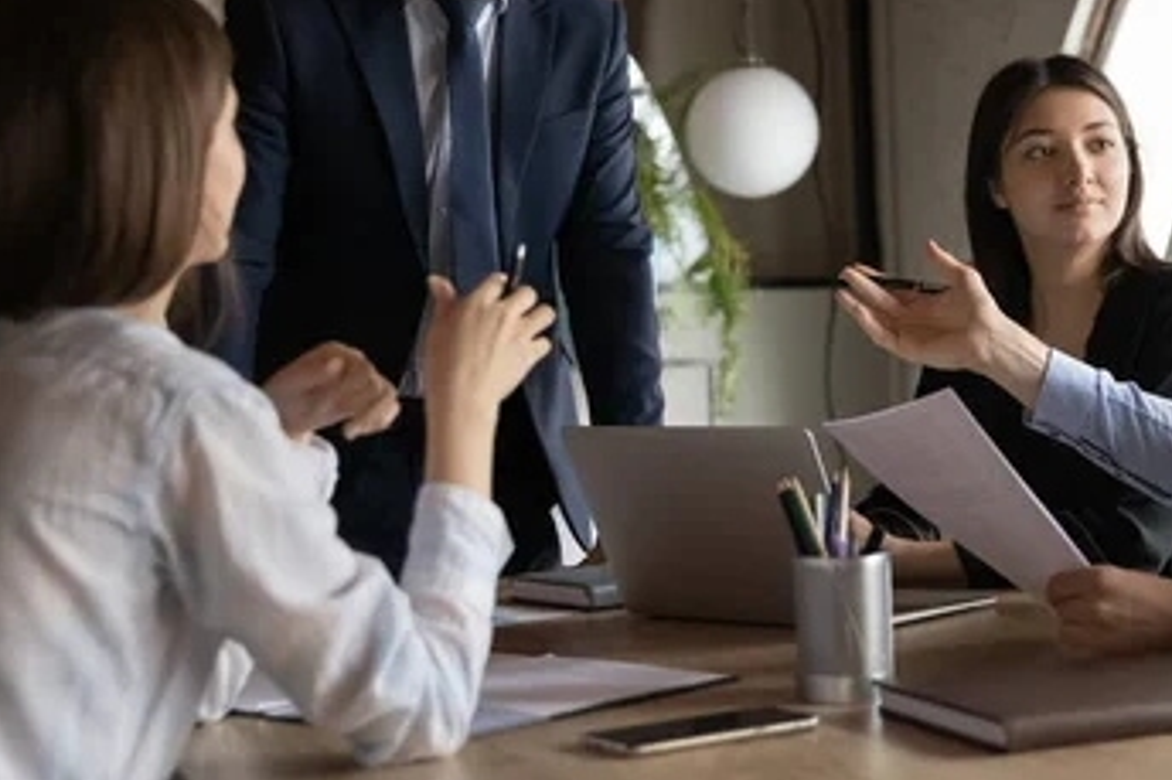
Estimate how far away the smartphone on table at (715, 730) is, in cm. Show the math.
Edge pixels: (587, 747), (814, 713)
Physical size parallel to the image plane ≈ 15.6 cm
Apparent size = √((814 − 587)² + (747 − 713)²) = 230 px
Focal length ≈ 2370 px
Distance = focal length × physical size ÷ apparent size = 2370 × 15.6 ÷ 230 = 160.7 cm
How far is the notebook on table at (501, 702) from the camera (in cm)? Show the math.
Edge pixels: (237, 714), (728, 676)
Physical size parallel to the image plane ≈ 38.0 cm
Apparent size = √((728 − 237)² + (714 − 676)²) = 492 px
Distance = focal length × physical size ÷ apparent size = 2370 × 38.0 ÷ 492 = 183.0 cm
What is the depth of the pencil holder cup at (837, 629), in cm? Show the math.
Edge pixels: (841, 558), (849, 706)
Physical size parallel to the image plane ≈ 11.0 cm
Apparent size = √((849 − 841)² + (706 − 558)²) = 148 px
Distance = focal length × physical size ÷ apparent size = 2370 × 11.0 ÷ 148 = 176.1 cm
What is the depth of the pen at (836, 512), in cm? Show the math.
Edge pixels: (840, 468), (838, 557)
Physical size parallel to the image plane ≈ 7.0 cm
Apparent size = √((840 − 838)² + (557 − 468)²) = 89 px
Distance = focal length × physical size ÷ apparent size = 2370 × 7.0 ÷ 89 = 186.4 cm
